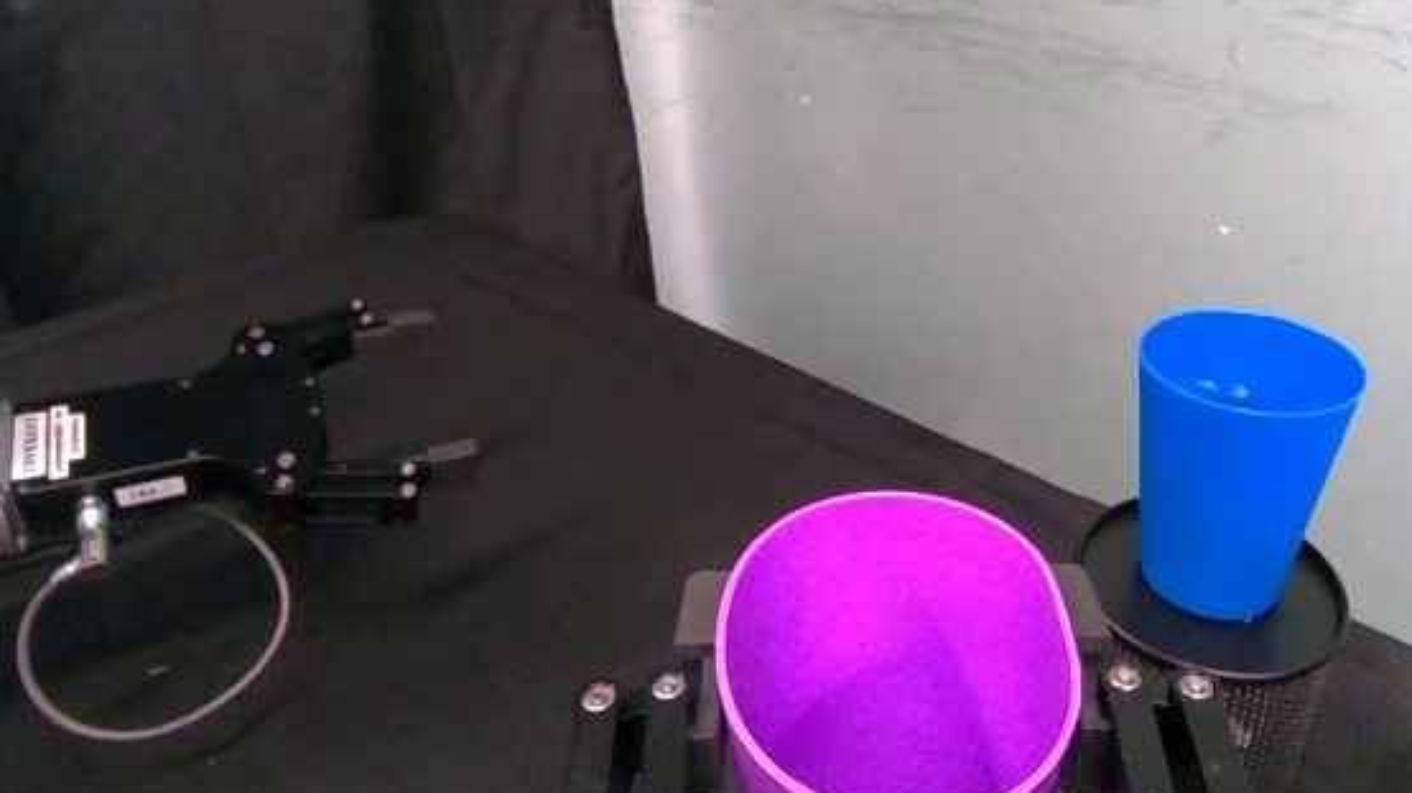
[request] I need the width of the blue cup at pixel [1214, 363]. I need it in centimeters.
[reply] roughly 5.2 centimeters
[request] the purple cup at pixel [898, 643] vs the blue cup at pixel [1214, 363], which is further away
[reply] the blue cup
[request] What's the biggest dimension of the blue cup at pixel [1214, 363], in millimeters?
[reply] roughly 94 millimeters
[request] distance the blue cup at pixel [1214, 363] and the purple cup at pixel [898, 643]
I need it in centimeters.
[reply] roughly 20.1 centimeters
